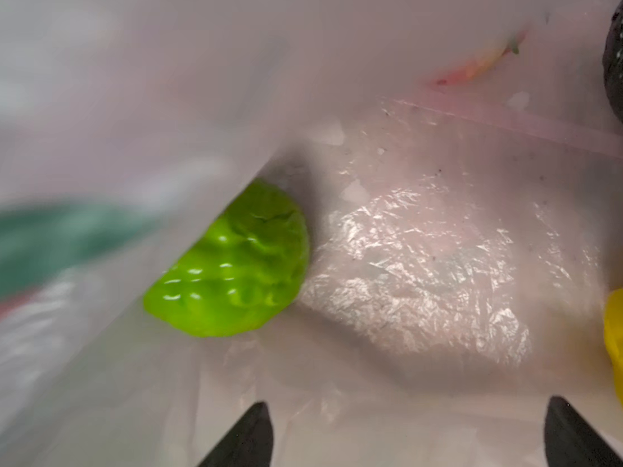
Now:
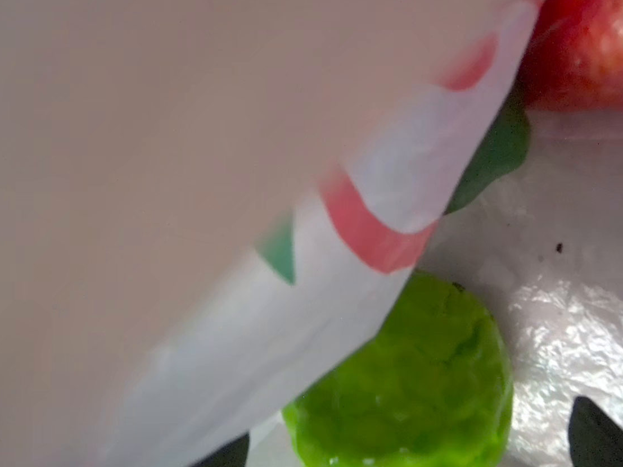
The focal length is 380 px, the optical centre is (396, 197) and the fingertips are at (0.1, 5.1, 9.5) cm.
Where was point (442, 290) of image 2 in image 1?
[271, 189]
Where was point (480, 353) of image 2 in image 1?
[288, 223]
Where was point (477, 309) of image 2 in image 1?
[292, 205]
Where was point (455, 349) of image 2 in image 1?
[273, 216]
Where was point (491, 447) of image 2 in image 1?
[286, 282]
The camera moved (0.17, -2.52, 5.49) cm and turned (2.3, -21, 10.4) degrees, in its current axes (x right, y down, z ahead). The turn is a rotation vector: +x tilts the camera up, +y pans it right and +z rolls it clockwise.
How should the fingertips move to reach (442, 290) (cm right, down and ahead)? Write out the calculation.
Match in image 1: (271, 189)
Lens distortion: small, but non-square pixels can throw off triangulation
Depth by eye ≈ 14.0 cm
Right of the camera ≈ 1.7 cm
Down from the camera ≈ 3.2 cm
Offset = (right, down, depth) - fingertips = (1.7, 3.2, 14.0) - (0.1, 5.1, 9.5) = (1.6, -1.9, 4.5) cm
Would the fingertips close on that exact spot? no
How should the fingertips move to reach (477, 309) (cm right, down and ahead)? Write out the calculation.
Match in image 1: (292, 205)
Lens distortion: small, but non-square pixels can throw off triangulation
Depth by eye ≈ 13.9 cm
Right of the camera ≈ 3.0 cm
Down from the camera ≈ 3.8 cm
Offset = (right, down, depth) - fingertips = (3.0, 3.8, 13.9) - (0.1, 5.1, 9.5) = (2.9, -1.3, 4.4) cm
Would the fingertips close on that exact spot? no
